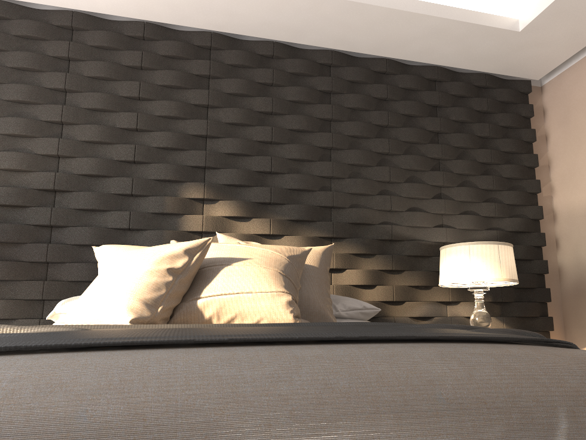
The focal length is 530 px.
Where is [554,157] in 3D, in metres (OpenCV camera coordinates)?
(1.98, -0.47, 3.81)

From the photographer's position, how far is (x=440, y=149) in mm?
3603

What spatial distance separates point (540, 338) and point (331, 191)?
2.13 meters

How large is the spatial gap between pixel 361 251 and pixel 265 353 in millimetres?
2262

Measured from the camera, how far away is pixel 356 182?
3.42m

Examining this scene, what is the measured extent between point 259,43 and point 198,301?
206 cm

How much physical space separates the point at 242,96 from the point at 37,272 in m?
1.55

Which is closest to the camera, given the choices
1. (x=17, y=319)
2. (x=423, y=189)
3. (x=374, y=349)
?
(x=374, y=349)

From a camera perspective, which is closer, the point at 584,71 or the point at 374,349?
the point at 374,349

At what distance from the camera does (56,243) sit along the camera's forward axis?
2991 mm

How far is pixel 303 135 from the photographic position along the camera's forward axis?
345 centimetres

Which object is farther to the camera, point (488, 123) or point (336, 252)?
point (488, 123)

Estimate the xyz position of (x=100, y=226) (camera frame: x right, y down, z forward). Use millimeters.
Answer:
(-1072, 36, 3080)

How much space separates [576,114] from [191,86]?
2.68m

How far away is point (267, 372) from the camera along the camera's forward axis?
3.42ft

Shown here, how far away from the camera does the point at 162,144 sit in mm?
3214

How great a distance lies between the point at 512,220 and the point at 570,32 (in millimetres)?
1302

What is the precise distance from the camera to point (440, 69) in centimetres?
374

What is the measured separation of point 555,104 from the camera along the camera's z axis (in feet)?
12.6

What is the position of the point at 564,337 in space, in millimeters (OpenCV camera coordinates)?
(1947, 845, 3619)

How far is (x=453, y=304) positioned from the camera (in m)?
3.44

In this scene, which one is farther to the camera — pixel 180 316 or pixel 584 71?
pixel 584 71

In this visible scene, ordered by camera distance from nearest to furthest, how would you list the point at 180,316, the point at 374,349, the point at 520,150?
1. the point at 374,349
2. the point at 180,316
3. the point at 520,150
